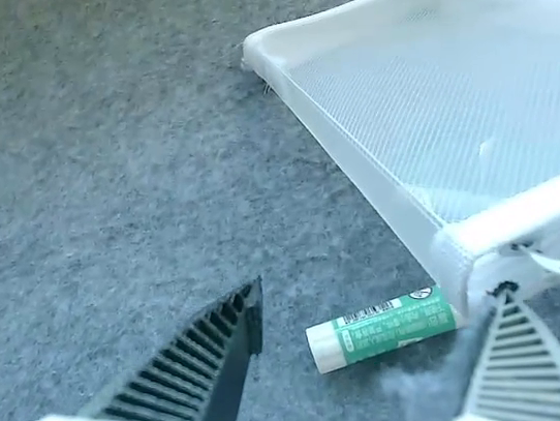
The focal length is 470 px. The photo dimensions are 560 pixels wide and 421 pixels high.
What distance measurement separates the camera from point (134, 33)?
0.343 m

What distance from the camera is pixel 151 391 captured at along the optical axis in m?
0.089

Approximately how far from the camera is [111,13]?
1.180 ft

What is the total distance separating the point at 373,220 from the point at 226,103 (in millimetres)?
122

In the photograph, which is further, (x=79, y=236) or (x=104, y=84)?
(x=104, y=84)

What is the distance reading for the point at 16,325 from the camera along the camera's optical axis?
0.795 feet

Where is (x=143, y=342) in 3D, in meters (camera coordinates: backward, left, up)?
(-0.224, 0.066, -0.064)

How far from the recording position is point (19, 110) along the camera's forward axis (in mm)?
326

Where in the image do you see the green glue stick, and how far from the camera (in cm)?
(383, 327), 19.0 cm

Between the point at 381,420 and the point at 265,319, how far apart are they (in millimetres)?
66

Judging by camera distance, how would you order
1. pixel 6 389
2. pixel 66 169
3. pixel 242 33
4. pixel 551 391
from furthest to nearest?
pixel 242 33
pixel 66 169
pixel 6 389
pixel 551 391

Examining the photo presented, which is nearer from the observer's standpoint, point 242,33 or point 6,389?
point 6,389

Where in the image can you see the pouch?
(440, 108)

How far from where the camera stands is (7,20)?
38.4 cm

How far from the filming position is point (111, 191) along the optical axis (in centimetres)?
27.4

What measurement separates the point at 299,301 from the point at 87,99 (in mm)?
208

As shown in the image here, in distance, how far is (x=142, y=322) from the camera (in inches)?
9.03

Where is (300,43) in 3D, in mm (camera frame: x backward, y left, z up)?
(-288, -12, 101)

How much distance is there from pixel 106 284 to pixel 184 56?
165 millimetres
